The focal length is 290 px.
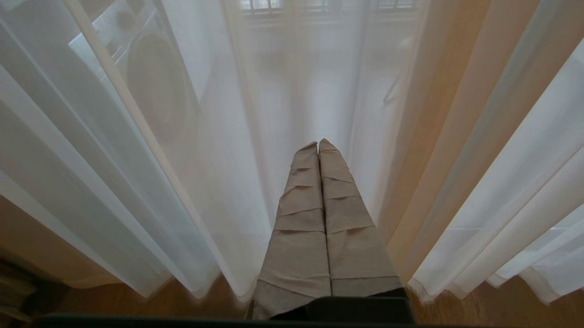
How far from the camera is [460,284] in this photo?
1003mm

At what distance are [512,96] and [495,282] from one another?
3.121 ft

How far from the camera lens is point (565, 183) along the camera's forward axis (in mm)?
604

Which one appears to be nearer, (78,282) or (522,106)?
(522,106)

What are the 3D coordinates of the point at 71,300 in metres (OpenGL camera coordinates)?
(-0.899, -0.549, -1.173)

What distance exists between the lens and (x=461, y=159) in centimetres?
54.0

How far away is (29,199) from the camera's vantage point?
73.7cm

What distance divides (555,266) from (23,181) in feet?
5.282

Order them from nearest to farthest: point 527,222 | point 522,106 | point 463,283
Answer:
point 522,106
point 527,222
point 463,283

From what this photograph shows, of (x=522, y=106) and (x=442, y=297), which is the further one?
(x=442, y=297)

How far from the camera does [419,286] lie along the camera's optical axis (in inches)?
41.35

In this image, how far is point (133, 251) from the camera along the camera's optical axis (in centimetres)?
99.1

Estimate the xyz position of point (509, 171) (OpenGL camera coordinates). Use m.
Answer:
(0.447, -0.014, -0.607)

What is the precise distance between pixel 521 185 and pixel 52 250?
1.377m

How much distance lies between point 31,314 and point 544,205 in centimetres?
171.5

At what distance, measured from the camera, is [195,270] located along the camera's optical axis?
1.107 metres

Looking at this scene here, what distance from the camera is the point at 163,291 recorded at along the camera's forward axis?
3.856 ft

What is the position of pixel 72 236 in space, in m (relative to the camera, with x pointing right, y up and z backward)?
(-0.659, -0.212, -0.864)

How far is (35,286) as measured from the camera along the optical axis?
1.158 m

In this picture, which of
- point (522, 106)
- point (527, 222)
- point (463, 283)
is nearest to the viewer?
point (522, 106)

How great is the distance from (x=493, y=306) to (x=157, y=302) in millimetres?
1266
